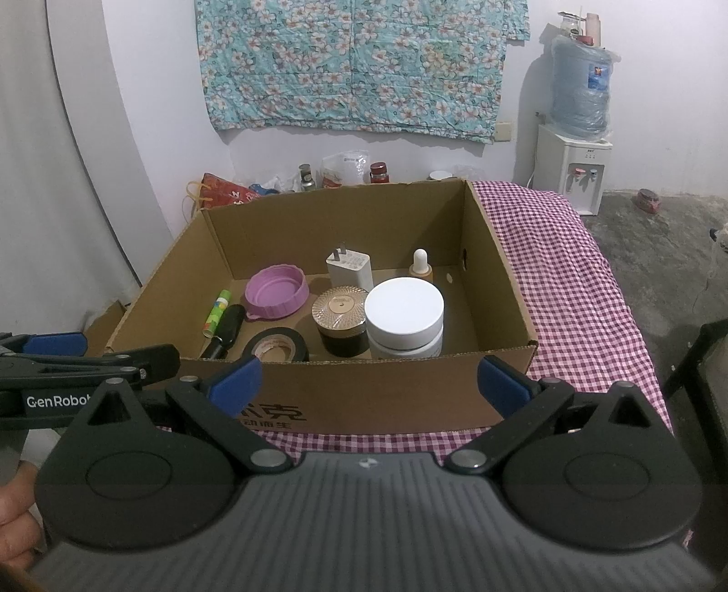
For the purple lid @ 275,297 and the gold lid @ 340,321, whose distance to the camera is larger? The purple lid is further.
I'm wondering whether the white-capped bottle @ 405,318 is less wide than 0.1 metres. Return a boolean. true
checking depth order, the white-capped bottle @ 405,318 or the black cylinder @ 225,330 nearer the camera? The white-capped bottle is in front.
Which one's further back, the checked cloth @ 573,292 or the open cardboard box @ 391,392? The checked cloth lies farther out.
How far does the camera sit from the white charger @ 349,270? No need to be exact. The white charger @ 349,270 sits about 0.32 metres away.
